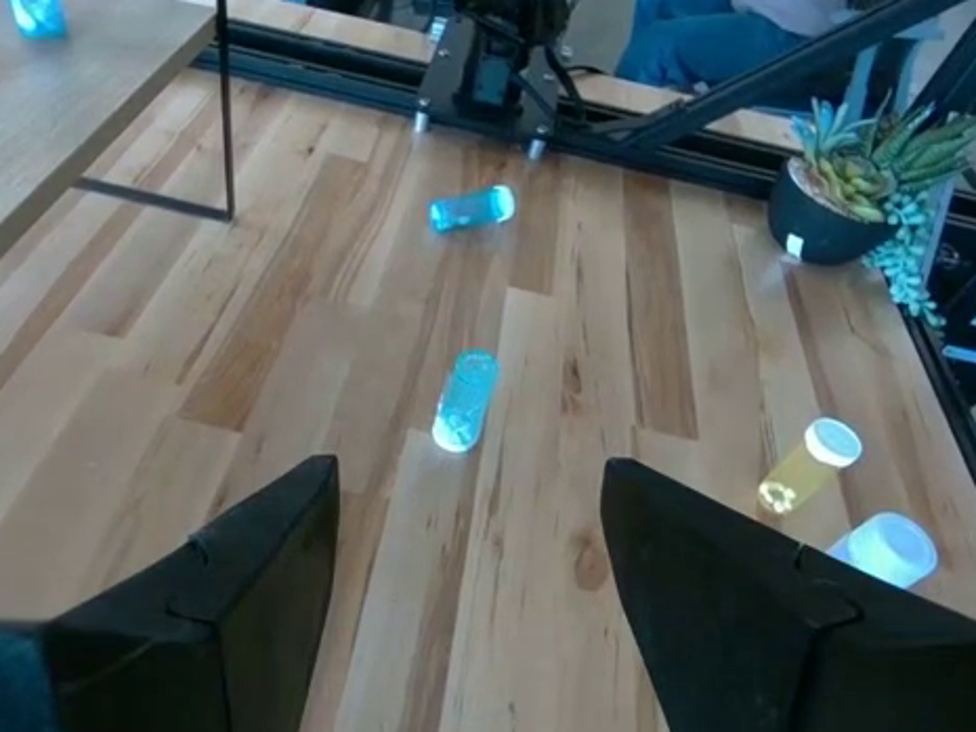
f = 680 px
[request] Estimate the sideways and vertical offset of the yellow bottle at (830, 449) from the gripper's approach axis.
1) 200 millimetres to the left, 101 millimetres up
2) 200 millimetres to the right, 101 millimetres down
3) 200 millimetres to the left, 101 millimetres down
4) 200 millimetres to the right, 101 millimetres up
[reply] 2
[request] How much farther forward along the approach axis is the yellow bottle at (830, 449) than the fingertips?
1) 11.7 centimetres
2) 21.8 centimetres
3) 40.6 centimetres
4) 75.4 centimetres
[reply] 2
